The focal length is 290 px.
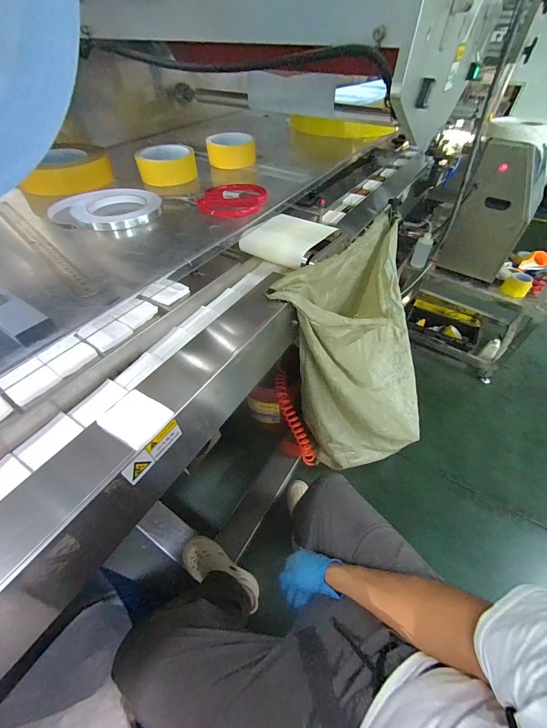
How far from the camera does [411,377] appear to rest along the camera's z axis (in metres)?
1.225

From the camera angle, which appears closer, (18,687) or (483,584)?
(18,687)

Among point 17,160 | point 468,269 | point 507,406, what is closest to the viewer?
point 17,160

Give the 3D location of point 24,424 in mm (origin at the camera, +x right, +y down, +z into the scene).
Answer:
(-407, 98, 480)

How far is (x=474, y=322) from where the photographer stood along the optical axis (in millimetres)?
1816

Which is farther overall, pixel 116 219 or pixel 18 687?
pixel 18 687

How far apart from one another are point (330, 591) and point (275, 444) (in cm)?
78.7

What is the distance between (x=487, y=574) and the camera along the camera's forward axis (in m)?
1.170

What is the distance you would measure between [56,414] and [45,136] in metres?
0.439

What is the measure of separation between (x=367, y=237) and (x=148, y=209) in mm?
749

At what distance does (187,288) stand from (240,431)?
2.533ft

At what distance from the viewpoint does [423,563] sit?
54.3 cm

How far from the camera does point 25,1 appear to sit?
7.51 inches

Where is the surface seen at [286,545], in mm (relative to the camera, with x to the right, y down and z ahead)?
(48, 663, 1080)

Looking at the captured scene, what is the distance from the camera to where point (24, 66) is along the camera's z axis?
0.202 meters

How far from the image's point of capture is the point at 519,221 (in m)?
1.157

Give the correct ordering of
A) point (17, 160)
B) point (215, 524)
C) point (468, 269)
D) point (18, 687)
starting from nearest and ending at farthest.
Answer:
point (17, 160), point (18, 687), point (215, 524), point (468, 269)

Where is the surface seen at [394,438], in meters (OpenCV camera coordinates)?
(0.462, 0.283, 1.128)

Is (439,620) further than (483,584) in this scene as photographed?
No

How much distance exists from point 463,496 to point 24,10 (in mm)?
1703

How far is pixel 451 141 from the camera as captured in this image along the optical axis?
1824mm

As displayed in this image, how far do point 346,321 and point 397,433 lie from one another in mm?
579

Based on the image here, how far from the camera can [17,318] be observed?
0.264 m
